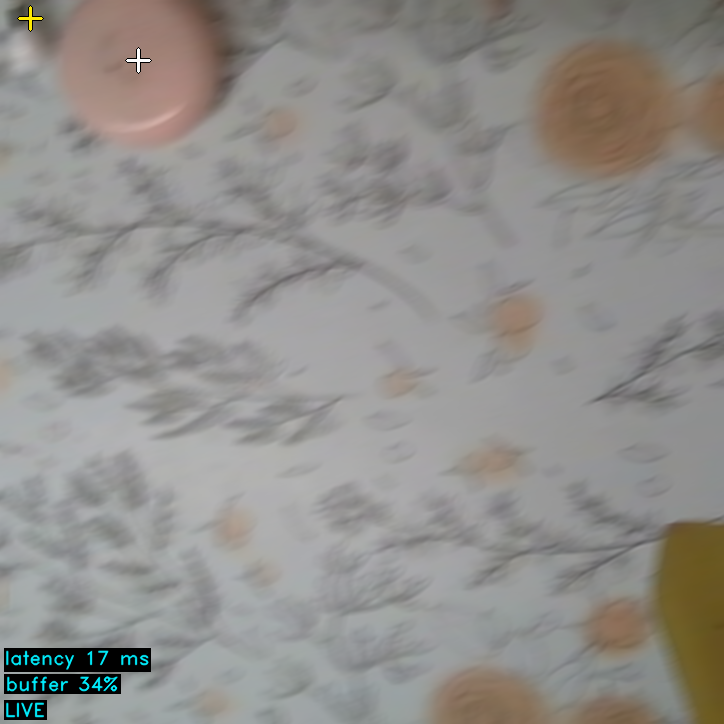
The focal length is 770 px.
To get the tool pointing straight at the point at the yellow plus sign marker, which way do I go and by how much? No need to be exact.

About 3 inches left and 2 inches up.

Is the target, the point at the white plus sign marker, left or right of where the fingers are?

Going by the photo, left.

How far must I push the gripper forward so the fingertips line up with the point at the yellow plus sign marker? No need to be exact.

7 inches.

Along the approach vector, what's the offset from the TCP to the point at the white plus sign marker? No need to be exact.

Something like 6 inches.

